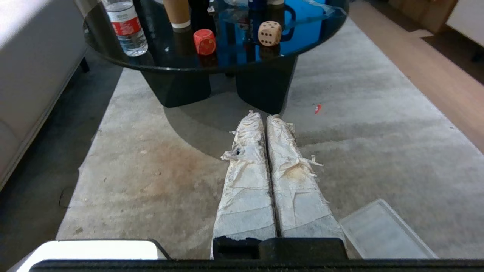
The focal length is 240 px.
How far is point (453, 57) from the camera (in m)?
1.351
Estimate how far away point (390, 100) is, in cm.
112.0
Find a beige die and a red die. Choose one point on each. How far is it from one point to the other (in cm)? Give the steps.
Beige die: at (269, 34), depth ≈ 63.3 cm
Red die: at (204, 38), depth ≈ 61.1 cm
Difference across the image ≈ 16.8 cm
Depth difference = 63.3 - 61.1 = 2.2 cm
Distance = √(difference across the image² + depth difference²) = √(16.8² + 2.2²) = 16.9 cm
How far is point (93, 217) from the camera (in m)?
0.817
